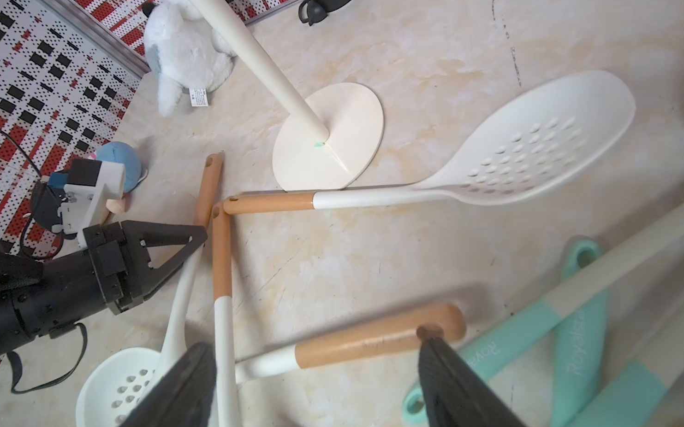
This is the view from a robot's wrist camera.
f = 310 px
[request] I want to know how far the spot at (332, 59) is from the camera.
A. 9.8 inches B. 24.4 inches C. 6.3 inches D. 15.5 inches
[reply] D
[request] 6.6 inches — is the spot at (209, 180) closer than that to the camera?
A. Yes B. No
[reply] B
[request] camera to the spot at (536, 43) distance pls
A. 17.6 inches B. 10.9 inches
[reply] B
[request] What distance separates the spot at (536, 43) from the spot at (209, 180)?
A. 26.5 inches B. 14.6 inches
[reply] B
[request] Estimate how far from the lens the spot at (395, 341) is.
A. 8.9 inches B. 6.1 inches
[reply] A
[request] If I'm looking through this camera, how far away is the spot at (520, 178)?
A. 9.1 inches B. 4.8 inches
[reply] A
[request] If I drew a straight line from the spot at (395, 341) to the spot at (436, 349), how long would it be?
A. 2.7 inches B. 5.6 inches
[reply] B
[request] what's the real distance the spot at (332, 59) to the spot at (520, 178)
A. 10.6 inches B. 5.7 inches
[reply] A
